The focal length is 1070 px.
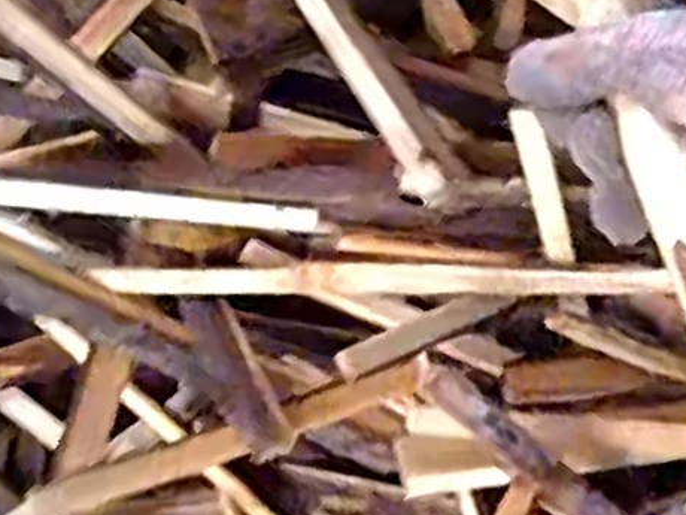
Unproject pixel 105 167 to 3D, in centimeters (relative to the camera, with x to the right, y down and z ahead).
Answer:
(-16.4, -6.2, 73.8)

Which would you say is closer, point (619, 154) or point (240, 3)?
point (619, 154)

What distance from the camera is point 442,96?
32.28 inches

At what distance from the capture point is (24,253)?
71.6cm

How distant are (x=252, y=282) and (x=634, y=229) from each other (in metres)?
0.36

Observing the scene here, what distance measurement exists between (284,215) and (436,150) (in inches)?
4.68

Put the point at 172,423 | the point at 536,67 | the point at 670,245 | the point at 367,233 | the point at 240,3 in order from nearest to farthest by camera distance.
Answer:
the point at 670,245
the point at 536,67
the point at 367,233
the point at 172,423
the point at 240,3

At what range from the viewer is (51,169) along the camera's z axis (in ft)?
2.40

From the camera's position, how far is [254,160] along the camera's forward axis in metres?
0.65

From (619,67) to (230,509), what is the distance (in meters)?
0.55

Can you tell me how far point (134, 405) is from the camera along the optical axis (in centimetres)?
79.1

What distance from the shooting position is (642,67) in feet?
1.21

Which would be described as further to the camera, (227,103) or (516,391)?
(227,103)

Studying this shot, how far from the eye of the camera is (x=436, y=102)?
82.1 centimetres

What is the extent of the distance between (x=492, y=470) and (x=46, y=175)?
0.36m

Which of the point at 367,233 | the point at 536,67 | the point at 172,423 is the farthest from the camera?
the point at 172,423

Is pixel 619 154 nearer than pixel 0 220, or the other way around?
pixel 619 154

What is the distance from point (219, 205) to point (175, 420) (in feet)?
0.59

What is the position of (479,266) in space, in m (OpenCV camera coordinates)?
(0.084, 0.005, 0.660)

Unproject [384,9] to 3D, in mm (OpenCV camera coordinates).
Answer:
(38, -229, 990)

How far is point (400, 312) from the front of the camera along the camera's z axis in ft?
2.37

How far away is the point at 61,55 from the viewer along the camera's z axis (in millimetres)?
736

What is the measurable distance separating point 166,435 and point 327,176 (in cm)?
25.6
